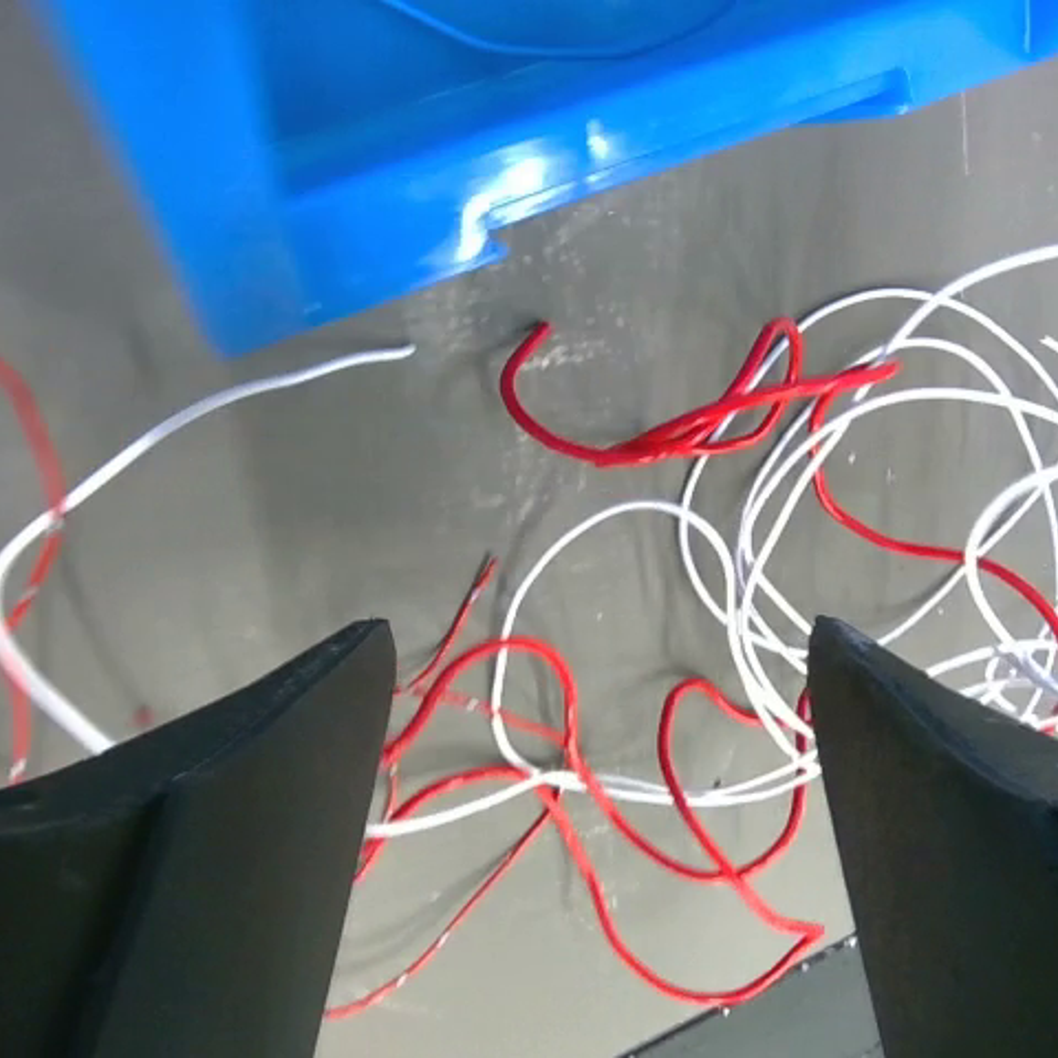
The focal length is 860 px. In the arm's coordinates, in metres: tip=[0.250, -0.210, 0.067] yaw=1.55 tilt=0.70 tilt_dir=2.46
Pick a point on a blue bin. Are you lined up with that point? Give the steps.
Blue bin: pixel (336, 155)
Going straight down, the gripper lands at: (485, 544)
Offset right in the picture ≈ -0.036 m
Offset up in the picture ≈ 0.077 m
Picture right, in the arm's axes = (cos(yaw), sin(yaw)) = (cos(1.55), sin(1.55)) = (0.021, 1.000)
Picture up, in the arm's axes = (-sin(yaw), cos(yaw)) = (-1.000, 0.021)
Move = offset right × picture right + offset up × picture up = -0.036 × (0.021, 1.000) + 0.077 × (-1.000, 0.021) = (-0.078, -0.034) m
New position = tip + move = (0.250, -0.210) + (-0.078, -0.034) = (0.172, -0.244) m
Distance to move = √((-0.078)² + (-0.034)²) = 0.085 m
Lined up (within 0.02 m)? 0.085 ≥ 0.02, so no
